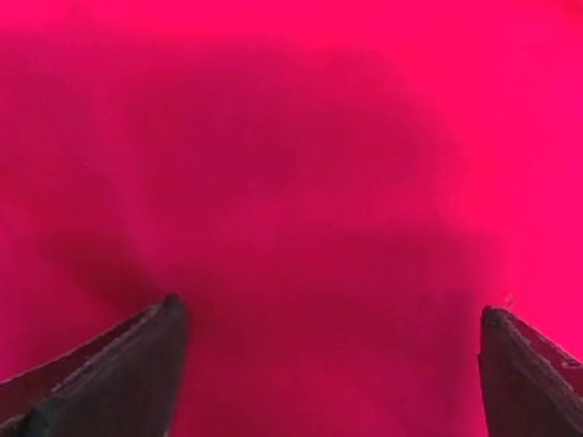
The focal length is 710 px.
What's the 3D distance the spot at (473, 152) to the spot at (535, 181) in inches?
about 0.9in
Could you estimate how far the spot at (262, 288) is from the camera in inches?
about 6.4in
Determine whether the spot at (535, 181) or the spot at (114, 47) is closer to the camera.
the spot at (114, 47)
